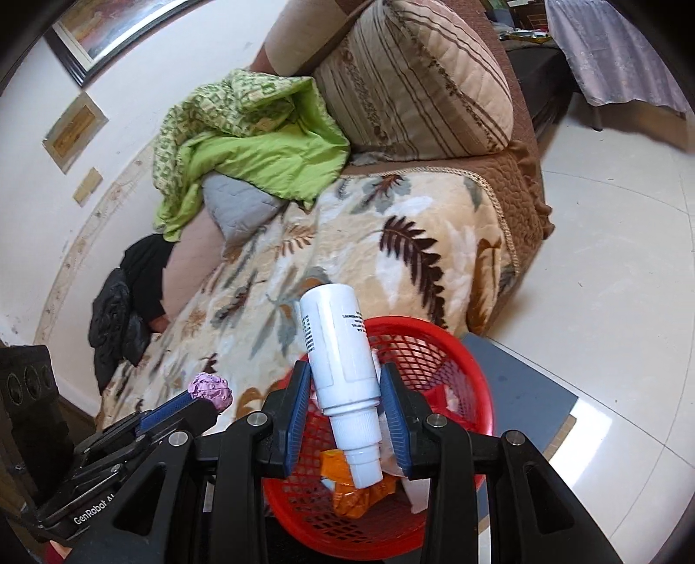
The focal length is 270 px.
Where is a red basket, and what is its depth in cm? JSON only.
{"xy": [430, 357], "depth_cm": 21.7}
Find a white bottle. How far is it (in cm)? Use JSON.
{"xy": [346, 384], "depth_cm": 11.0}
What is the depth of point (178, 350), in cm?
56.2
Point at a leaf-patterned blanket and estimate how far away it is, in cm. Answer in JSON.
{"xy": [421, 241], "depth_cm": 30.9}
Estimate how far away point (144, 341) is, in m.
0.76
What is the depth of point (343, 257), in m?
0.36
